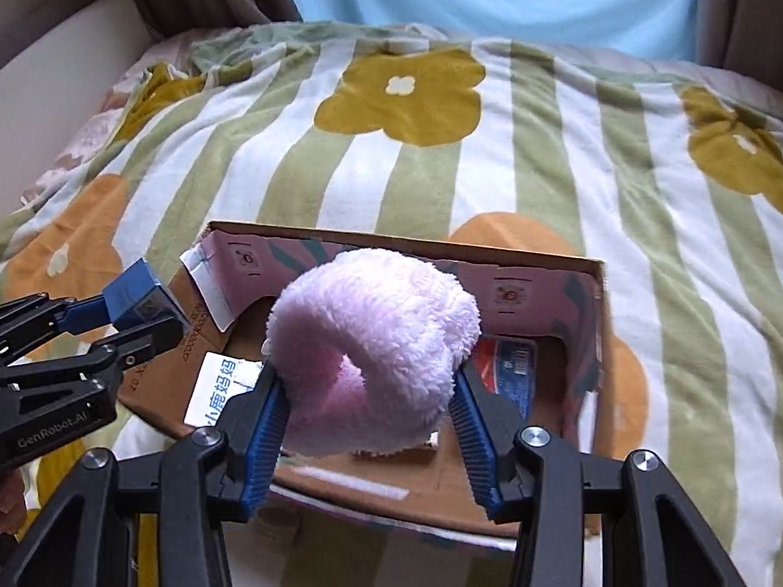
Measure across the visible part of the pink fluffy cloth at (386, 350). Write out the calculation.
Physical size ≈ 6.2 cm
Edge pixels: (267, 356), (474, 346)
Apparent size = √((474 − 267)² + (356 − 346)²) = 207 px
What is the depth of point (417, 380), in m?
0.097
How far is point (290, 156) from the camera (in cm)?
45.6
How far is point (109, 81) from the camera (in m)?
0.678
